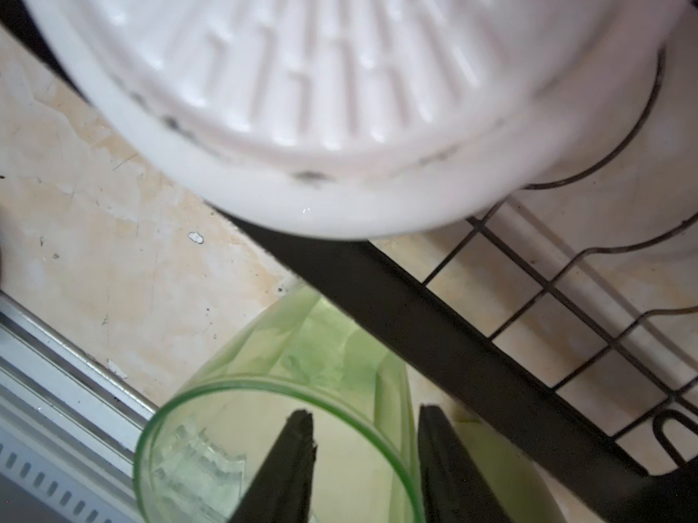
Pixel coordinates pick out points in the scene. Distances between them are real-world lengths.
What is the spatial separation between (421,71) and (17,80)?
0.726 ft

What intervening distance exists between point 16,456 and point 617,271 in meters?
0.380

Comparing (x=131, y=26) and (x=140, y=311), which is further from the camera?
(x=140, y=311)

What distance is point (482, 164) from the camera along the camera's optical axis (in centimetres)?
4.4

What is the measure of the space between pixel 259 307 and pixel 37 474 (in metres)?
0.217

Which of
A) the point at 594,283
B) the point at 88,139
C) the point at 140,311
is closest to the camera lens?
the point at 594,283

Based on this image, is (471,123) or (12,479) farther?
(12,479)

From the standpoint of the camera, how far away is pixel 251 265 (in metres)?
0.184

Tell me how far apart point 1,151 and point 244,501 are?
22.0 cm

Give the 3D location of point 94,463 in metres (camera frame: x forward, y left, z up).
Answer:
(0.249, 0.168, -0.124)

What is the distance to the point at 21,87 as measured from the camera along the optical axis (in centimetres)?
17.2

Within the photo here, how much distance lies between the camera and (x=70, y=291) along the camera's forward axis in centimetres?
20.9

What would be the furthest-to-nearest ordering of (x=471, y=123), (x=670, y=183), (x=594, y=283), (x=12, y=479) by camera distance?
(x=12, y=479)
(x=594, y=283)
(x=670, y=183)
(x=471, y=123)

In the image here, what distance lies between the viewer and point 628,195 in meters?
0.133

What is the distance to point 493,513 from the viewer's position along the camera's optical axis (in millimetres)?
63

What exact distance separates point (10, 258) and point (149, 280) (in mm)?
85

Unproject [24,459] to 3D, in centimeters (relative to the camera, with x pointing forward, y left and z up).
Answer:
(25.9, 22.2, -12.6)

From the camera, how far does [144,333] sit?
0.210 meters

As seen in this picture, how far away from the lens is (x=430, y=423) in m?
0.087

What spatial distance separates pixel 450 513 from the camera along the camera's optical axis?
69 millimetres

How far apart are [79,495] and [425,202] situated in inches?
13.08

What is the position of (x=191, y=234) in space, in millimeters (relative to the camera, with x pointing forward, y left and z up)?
(183, 80, 14)
